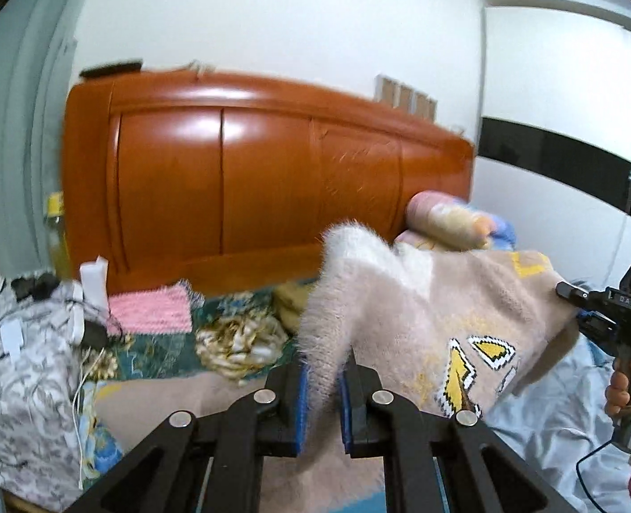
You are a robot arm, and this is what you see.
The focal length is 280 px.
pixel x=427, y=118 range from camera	1144 millimeters
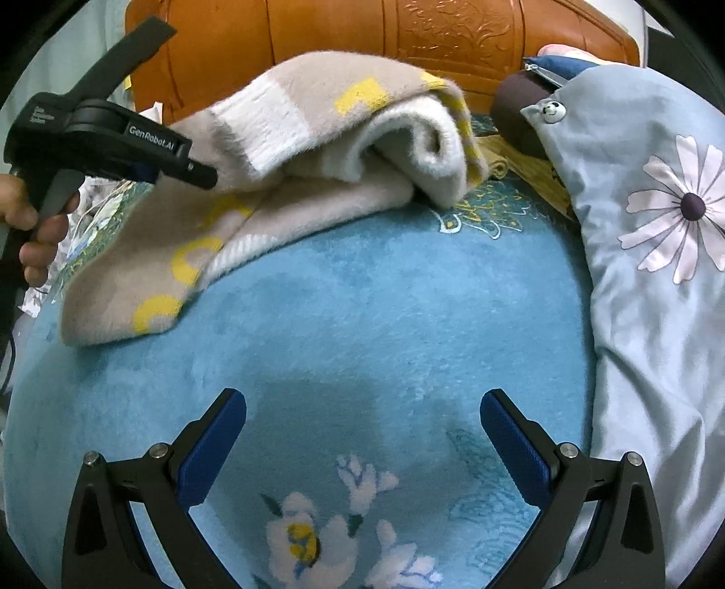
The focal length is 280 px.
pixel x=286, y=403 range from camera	162 millimeters
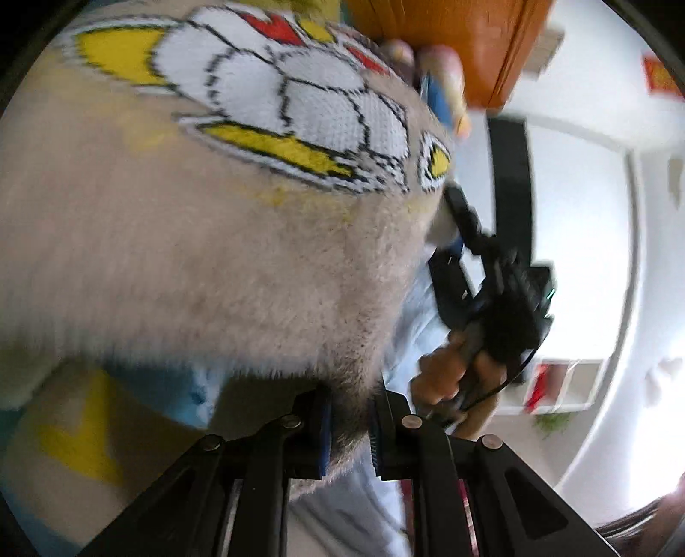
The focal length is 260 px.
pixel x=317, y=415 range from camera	79 millimeters
